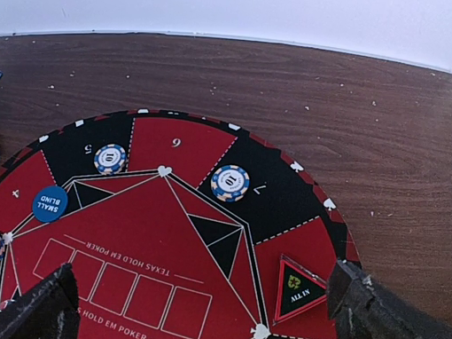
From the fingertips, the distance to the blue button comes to 11 inches.
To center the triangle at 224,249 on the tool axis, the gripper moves 1 inch right and 5 inches down.
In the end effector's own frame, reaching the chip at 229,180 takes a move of 1 inch right, 4 inches down and 8 inches forward.
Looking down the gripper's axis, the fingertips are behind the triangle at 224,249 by 6 inches.
